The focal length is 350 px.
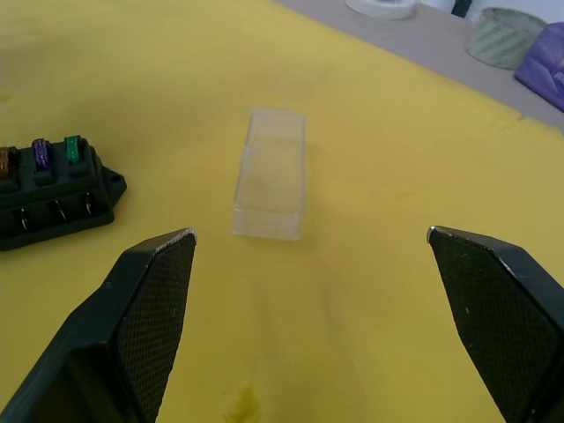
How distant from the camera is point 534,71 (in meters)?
0.377

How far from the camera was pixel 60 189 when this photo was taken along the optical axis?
6.51 inches

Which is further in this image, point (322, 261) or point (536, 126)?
point (536, 126)

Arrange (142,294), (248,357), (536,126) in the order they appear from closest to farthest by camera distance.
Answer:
(142,294), (248,357), (536,126)

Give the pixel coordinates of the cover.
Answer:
(270,173)

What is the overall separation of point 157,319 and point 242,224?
0.110 meters

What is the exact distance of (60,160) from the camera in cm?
17.4

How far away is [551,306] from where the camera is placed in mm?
60

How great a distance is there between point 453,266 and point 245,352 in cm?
8.9

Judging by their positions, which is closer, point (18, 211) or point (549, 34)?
point (18, 211)

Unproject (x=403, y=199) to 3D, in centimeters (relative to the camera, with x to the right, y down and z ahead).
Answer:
(7.6, -0.7, 21.7)

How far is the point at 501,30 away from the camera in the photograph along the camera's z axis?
0.411 m

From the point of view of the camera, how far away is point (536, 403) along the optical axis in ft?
0.201

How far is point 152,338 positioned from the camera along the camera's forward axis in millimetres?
69

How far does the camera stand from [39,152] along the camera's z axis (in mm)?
169

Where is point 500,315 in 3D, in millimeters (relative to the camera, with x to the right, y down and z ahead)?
(45, 22, 70)

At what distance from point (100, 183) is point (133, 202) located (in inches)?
0.92
